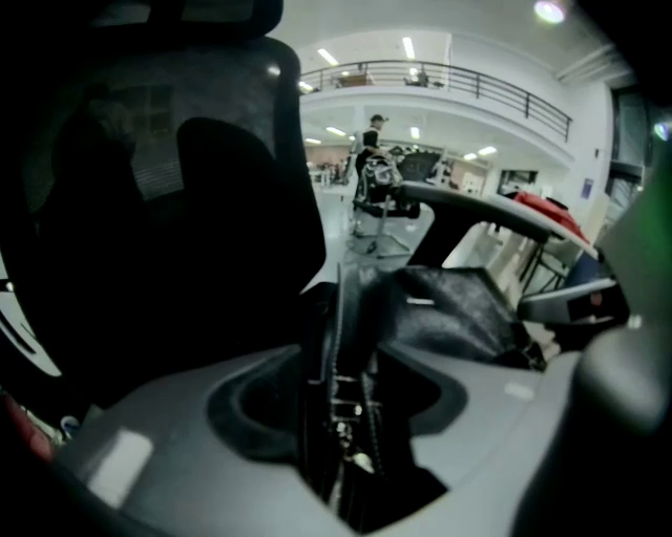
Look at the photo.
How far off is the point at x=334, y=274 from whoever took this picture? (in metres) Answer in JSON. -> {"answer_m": 1.207}
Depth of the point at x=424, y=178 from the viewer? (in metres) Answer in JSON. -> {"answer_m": 1.071}
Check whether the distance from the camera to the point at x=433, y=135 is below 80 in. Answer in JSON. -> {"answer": false}
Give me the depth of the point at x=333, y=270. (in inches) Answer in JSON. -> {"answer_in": 49.2}
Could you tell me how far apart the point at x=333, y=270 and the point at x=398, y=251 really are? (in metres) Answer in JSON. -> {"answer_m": 0.742}
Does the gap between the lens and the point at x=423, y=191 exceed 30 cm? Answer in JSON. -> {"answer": false}
